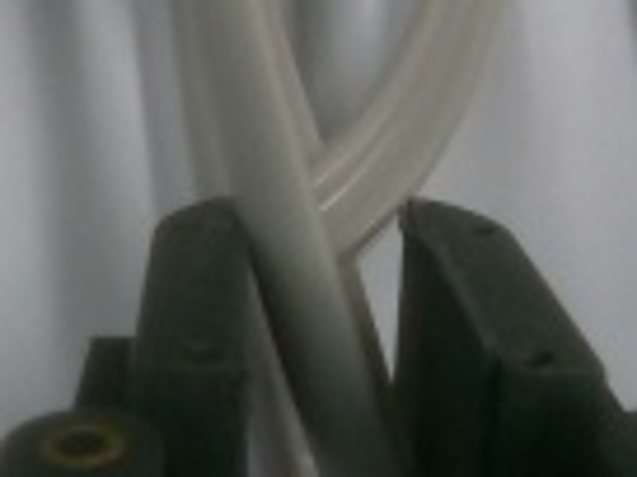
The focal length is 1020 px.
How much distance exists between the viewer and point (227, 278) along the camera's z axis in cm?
8.4

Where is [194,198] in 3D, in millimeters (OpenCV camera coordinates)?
(-14, -4, 110)

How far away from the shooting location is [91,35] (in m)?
0.112

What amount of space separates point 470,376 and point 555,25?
0.088m

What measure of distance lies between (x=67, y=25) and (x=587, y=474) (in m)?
0.074

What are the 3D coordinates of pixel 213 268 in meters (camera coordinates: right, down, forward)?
(-0.009, 0.003, 0.085)

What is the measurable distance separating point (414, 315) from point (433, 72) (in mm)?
33

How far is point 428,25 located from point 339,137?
0.019 metres

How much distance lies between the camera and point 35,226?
0.122 m

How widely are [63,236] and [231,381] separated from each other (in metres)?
0.058

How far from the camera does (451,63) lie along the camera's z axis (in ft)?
0.375

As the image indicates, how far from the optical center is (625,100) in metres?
0.152

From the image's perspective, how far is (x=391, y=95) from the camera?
109 millimetres

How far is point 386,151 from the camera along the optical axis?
0.106m

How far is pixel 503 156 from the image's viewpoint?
14.4 cm

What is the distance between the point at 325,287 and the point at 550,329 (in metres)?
0.021

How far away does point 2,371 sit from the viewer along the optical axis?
0.118 meters

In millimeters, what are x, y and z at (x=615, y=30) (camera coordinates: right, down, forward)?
(43, -31, 153)
